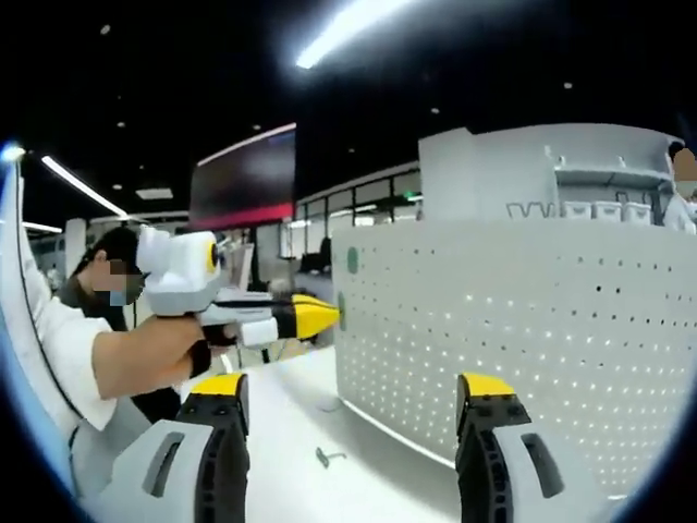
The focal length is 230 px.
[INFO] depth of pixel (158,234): 13cm
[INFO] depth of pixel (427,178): 273cm
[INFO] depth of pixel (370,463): 28cm
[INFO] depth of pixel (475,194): 230cm
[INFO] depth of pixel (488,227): 22cm
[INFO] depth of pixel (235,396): 8cm
